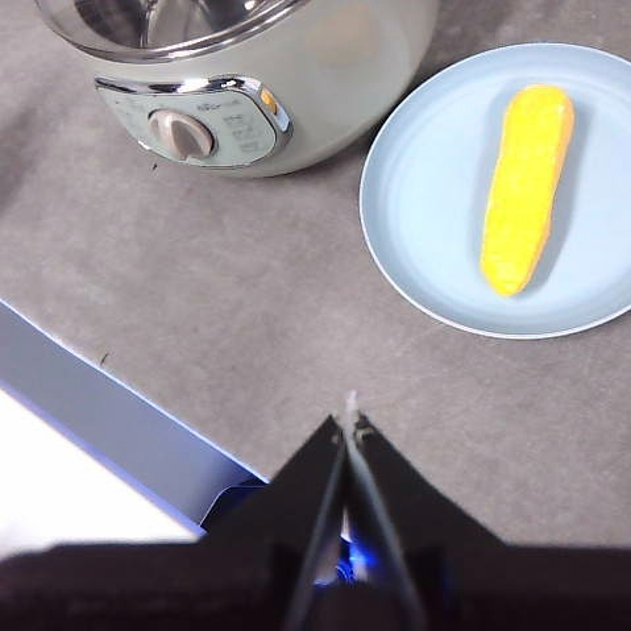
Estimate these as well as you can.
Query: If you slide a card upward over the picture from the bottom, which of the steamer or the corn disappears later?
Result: the steamer
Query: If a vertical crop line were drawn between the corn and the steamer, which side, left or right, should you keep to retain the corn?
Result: right
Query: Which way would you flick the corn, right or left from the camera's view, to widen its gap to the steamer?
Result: right
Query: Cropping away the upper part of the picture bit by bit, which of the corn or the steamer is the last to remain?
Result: the corn
